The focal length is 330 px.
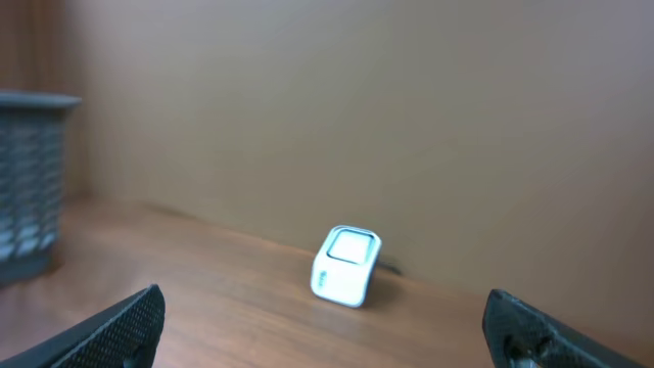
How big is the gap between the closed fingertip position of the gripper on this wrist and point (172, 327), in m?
0.43

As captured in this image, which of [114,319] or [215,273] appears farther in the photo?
[215,273]

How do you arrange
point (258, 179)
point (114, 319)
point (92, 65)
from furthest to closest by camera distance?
point (92, 65) > point (258, 179) > point (114, 319)

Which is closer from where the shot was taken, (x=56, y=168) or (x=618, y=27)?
(x=618, y=27)

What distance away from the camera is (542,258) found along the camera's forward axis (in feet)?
1.81

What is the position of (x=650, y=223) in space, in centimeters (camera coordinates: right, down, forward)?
(48.6, 6.0, 48.9)

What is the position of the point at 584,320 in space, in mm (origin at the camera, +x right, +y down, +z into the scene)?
(432, 228, 545)

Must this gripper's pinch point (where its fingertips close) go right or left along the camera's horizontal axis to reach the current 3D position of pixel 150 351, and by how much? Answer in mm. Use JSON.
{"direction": "left", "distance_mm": 46}

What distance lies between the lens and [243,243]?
722 mm

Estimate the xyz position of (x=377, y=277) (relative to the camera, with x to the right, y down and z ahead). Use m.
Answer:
(0.103, 0.180, 0.632)

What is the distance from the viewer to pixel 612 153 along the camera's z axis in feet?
1.60

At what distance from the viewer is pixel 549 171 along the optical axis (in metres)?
0.52

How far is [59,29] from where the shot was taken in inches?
34.35

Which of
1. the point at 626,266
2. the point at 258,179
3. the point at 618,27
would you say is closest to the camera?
the point at 618,27

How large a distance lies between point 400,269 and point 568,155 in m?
0.34

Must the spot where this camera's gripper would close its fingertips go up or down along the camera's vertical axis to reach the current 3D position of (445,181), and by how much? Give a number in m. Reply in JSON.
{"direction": "up", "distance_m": 0.038}

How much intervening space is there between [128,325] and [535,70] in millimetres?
602

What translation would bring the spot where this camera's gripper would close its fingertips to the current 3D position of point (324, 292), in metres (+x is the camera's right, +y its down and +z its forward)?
(0.001, 0.143, 0.444)

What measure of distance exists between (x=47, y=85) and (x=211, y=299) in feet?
2.57

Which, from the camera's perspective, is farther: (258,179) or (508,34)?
(258,179)

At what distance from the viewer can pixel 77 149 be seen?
929 millimetres

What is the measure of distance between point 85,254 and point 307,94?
516mm

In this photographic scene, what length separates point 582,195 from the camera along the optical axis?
513 mm

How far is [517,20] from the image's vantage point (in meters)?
0.50

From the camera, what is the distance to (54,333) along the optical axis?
40.9 centimetres

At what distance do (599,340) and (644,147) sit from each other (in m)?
0.30

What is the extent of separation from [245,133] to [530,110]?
54.2cm
